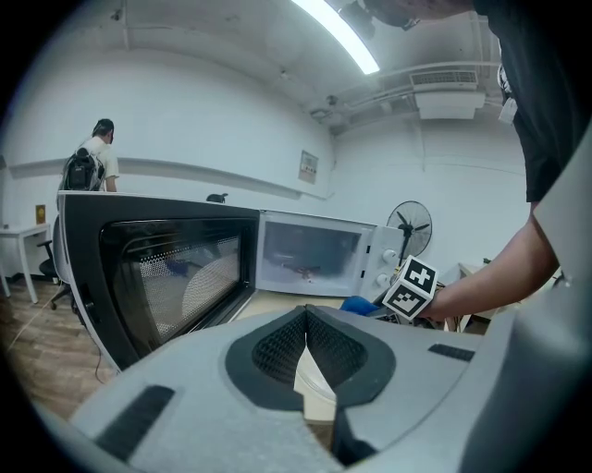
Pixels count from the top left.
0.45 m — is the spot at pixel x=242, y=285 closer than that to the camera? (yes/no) Yes
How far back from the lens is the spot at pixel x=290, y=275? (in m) 0.47
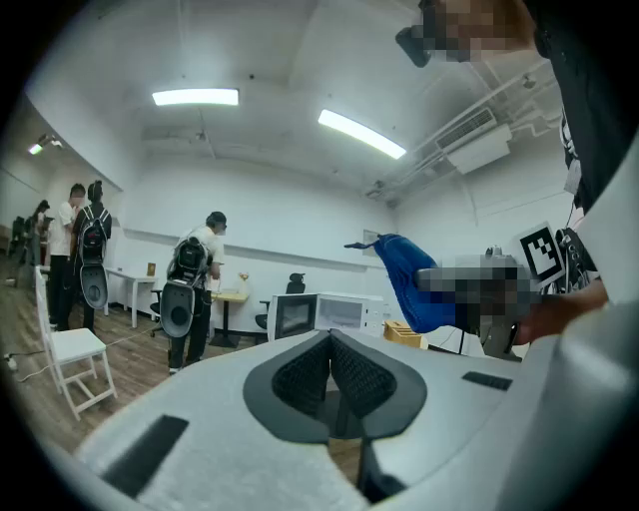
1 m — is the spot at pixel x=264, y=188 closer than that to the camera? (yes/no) No
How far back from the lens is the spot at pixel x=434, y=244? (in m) 2.36
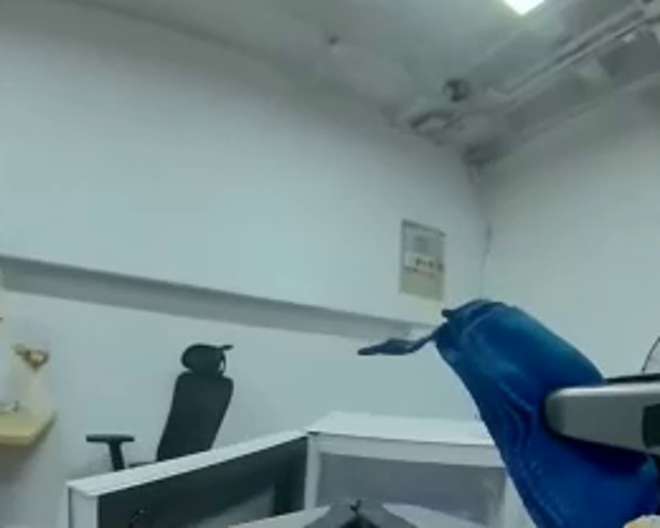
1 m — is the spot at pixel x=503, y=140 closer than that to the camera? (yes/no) No
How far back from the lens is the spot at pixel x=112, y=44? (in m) 2.04
